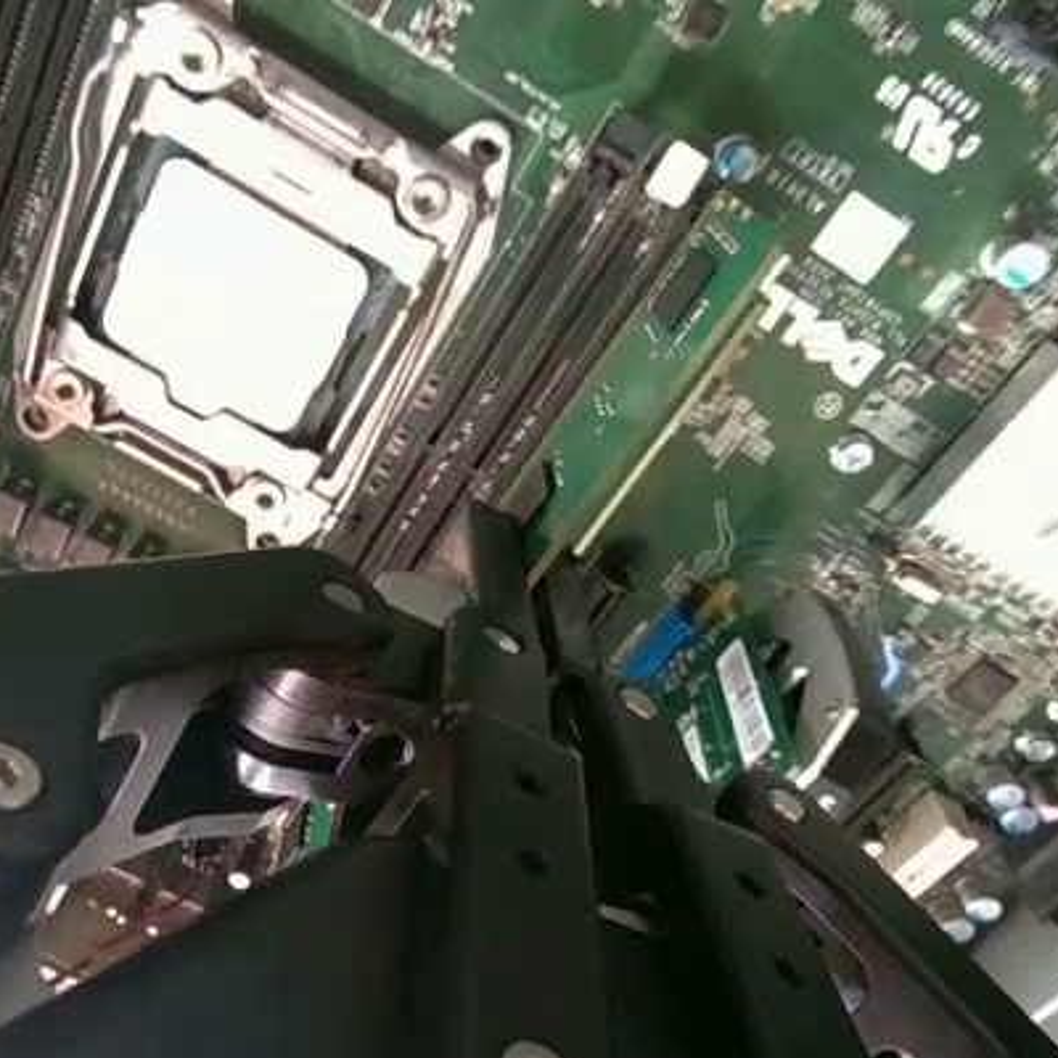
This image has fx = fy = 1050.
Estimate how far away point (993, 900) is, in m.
0.258
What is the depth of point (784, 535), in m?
0.222
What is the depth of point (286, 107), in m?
0.184
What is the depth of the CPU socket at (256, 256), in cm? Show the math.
Physical size ≈ 8.2 cm
Edges: (174, 478), (319, 86)
Size in pixels = √((319 - 174)² + (478 - 86)²) = 418 px
Distance = focal length · physical size / size in pixels = 1050 · 8.2 / 418 = 20.6 cm
